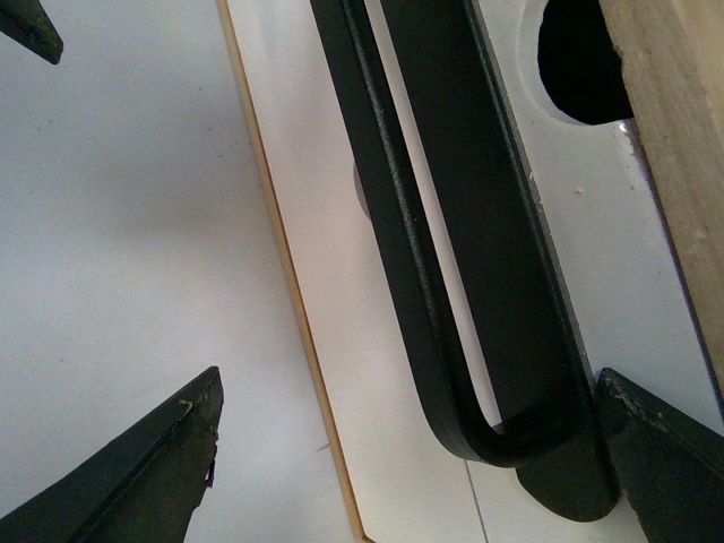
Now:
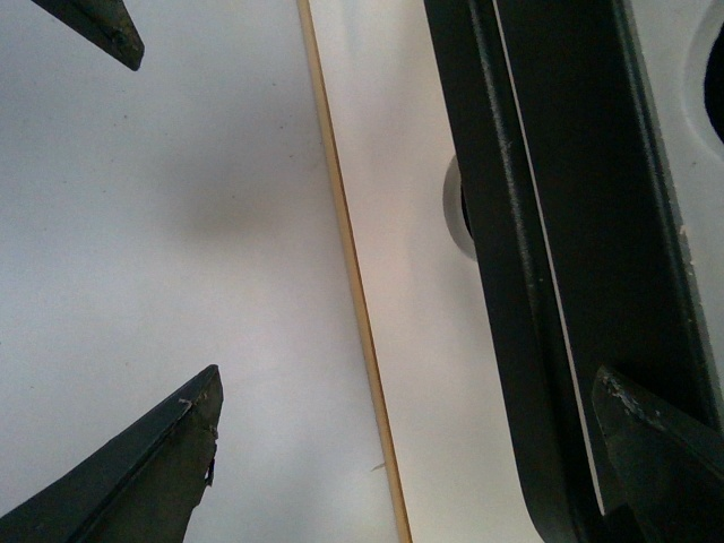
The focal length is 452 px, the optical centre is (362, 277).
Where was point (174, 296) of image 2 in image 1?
[109, 294]
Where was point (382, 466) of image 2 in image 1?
[327, 446]
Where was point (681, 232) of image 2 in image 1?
[530, 178]
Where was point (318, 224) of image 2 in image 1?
[251, 220]
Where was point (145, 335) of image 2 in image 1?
[80, 333]
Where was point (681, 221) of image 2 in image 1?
[530, 169]
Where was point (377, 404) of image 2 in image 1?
[318, 387]
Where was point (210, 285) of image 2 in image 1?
[146, 281]
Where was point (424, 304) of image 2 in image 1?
[349, 281]
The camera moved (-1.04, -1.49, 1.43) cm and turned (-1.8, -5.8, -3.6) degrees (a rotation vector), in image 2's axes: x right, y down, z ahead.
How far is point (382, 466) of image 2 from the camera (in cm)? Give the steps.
Same point in image 1: (327, 446)
Lens distortion: small
With the camera's turn undone = (327, 446) rotated by (1.8, 5.8, 3.6) degrees = (363, 428)
Shift in y = 428 - 466 = -38 px
Pixels from centre = 428 - 277 = 151 px
Depth = (focal length * move down - pixels from centre * move ahead) / shift = (452 * (-1.49) - 151 * 1.43) / (-38) = (-673.48 - 215.93) / (-38) = -889.41 / (-38) = 23.4 cm
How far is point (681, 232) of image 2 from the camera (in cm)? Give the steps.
Same point in image 1: (530, 178)
Lens distortion: small
With the camera's turn undone = (530, 178) rotated by (1.8, 5.8, 3.6) degrees = (593, 171)
Shift in x = 593 - 681 = -88 px
Pixels from centre = 593 - 362 = 231 px
Depth = (focal length * move right - pixels from centre * move ahead) / shift = (452 * (-1.04) - 231 * 1.43) / (-88) = (-470.08 - 330.33) / (-88) = -800.41 / (-88) = 9.1 cm
